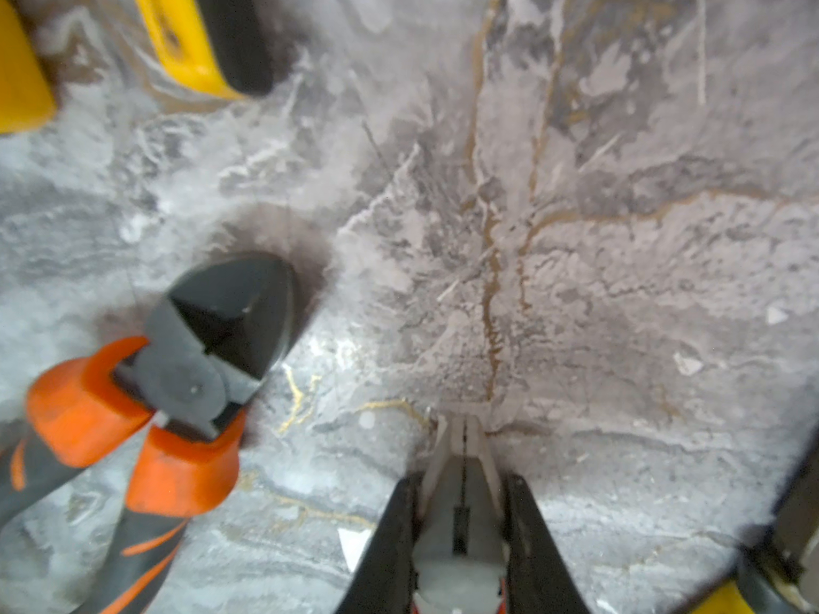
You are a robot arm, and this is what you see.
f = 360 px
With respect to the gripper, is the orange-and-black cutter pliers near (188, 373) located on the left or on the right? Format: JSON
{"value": "left"}

